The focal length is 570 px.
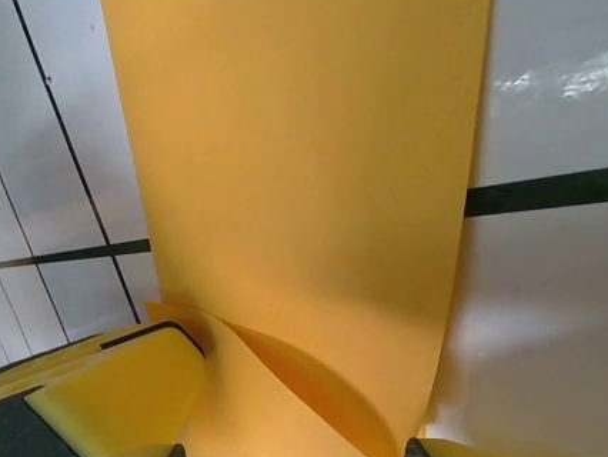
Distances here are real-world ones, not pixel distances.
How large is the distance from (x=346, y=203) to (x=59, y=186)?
5.56 inches

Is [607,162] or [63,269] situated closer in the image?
[607,162]

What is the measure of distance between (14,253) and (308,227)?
23.4 centimetres

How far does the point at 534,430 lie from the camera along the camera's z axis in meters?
0.08

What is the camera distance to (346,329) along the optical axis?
4.22 inches

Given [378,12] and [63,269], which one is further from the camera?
[63,269]

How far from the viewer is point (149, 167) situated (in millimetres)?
143

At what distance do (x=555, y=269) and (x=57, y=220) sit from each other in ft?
0.63

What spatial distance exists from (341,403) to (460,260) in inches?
1.84

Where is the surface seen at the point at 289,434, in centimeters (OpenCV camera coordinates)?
(-0.4, 5.0, 13.5)

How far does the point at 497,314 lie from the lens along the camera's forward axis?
0.270ft

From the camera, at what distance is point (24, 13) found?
0.559 ft

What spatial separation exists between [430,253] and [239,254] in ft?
0.17

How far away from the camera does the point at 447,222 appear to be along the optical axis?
0.272 feet

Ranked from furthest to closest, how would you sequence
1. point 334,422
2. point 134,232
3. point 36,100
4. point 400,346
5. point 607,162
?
1. point 36,100
2. point 134,232
3. point 334,422
4. point 400,346
5. point 607,162

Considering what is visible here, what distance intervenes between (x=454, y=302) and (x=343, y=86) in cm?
3.7

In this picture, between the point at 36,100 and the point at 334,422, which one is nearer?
the point at 334,422

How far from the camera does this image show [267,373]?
13.1cm

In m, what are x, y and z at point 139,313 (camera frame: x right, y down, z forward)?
(-0.055, 0.029, 0.186)

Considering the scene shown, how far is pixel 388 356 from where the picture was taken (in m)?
0.10

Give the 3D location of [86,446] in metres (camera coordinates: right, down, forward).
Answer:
(-0.046, 0.046, 0.115)

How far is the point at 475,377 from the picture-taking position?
0.09 metres

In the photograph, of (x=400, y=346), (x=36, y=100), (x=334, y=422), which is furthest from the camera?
(x=36, y=100)
